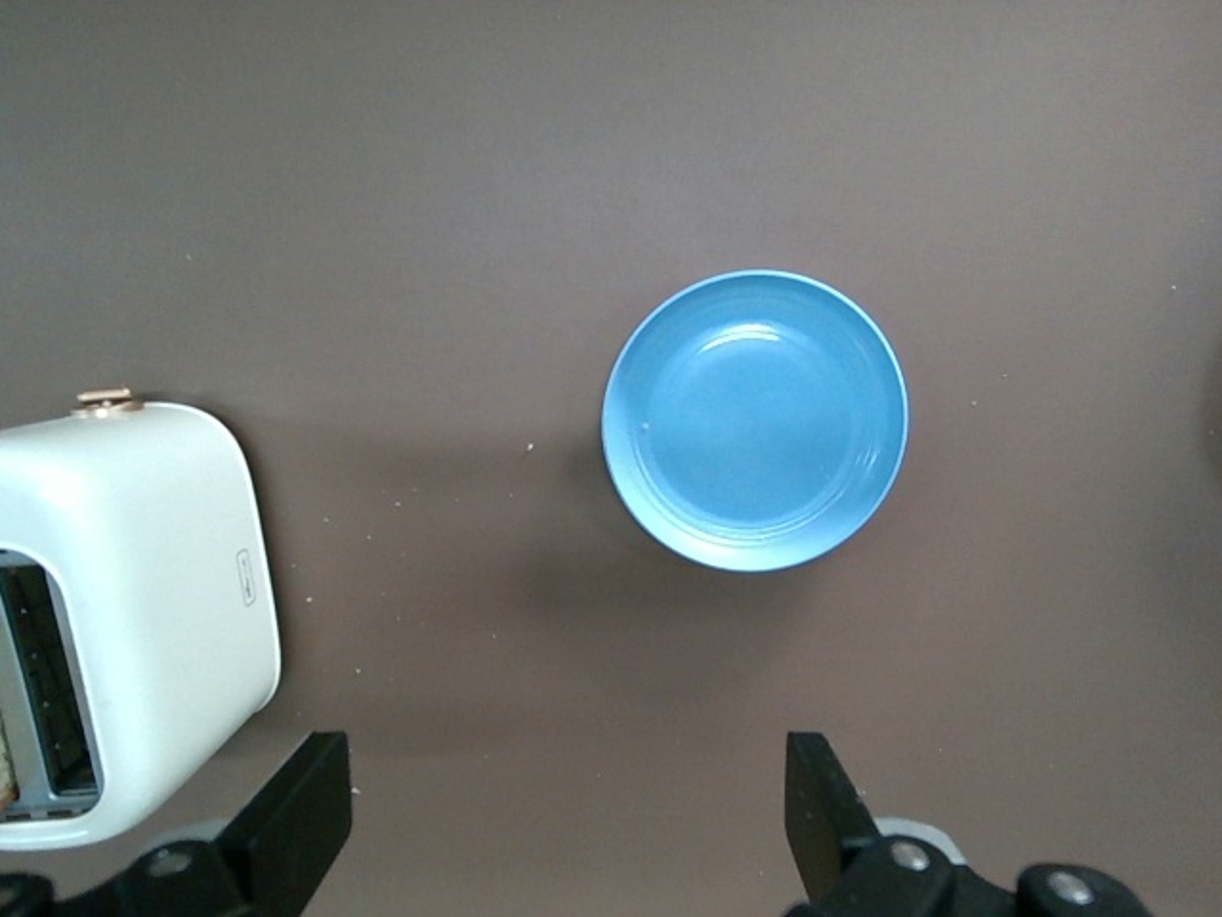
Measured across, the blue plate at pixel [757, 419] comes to 198 mm.
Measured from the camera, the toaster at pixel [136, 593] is 384 mm away.
